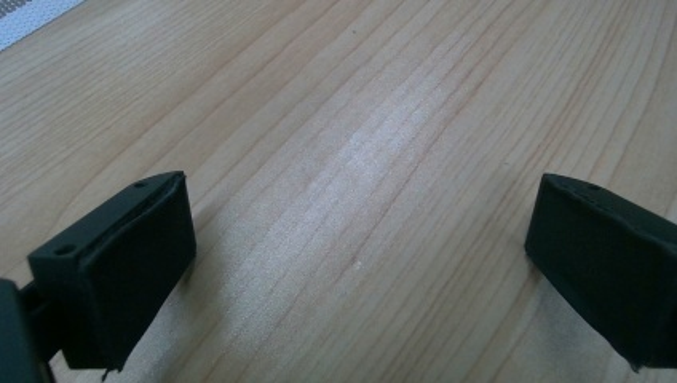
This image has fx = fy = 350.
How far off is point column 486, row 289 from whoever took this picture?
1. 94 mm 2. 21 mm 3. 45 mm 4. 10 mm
1. 94 mm
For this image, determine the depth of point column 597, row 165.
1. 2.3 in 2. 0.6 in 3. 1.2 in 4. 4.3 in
4. 4.3 in
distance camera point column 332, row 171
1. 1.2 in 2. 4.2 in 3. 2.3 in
2. 4.2 in
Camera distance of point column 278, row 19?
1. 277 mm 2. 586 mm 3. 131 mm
3. 131 mm
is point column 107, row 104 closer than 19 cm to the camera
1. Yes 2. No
1. Yes
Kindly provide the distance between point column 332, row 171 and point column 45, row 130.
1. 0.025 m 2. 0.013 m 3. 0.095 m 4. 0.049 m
3. 0.095 m
